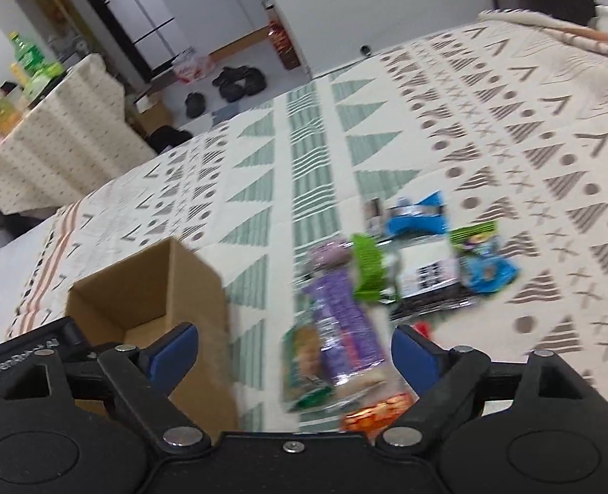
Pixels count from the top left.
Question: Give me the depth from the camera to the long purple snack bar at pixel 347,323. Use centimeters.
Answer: 27.8 centimeters

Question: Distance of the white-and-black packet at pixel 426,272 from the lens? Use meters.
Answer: 0.277 meters

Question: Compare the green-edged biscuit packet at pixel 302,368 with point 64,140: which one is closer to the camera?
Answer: the green-edged biscuit packet at pixel 302,368

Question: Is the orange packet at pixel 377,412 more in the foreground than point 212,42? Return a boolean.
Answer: true

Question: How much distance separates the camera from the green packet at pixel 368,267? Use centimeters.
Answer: 29.5 centimeters

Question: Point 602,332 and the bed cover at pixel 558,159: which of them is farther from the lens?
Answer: the bed cover at pixel 558,159

